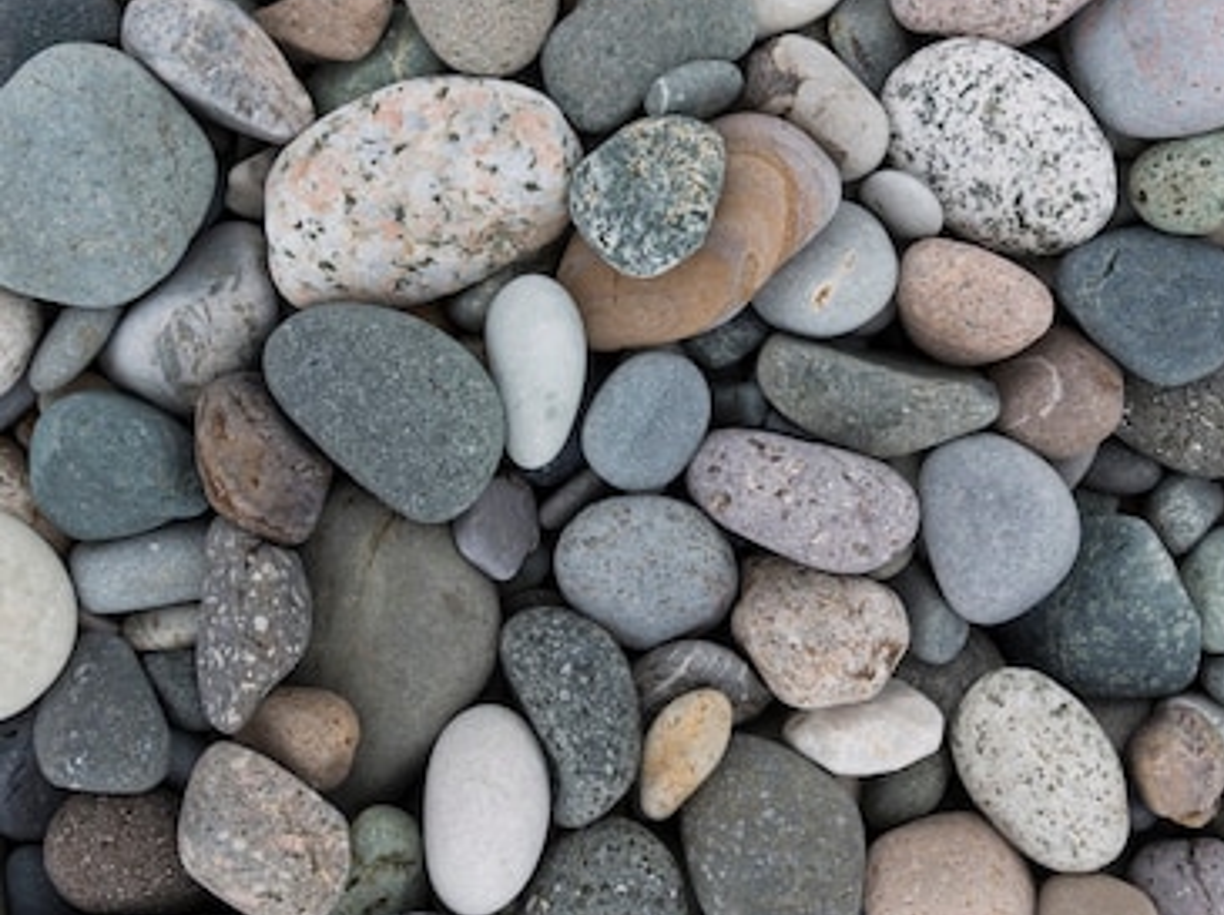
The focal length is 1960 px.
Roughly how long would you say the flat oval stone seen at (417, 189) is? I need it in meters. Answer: 0.065 metres
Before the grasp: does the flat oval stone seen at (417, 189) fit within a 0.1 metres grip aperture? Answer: yep
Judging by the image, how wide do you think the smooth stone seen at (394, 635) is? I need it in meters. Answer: 0.039 metres
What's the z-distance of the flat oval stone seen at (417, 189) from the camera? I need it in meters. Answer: 0.398 metres
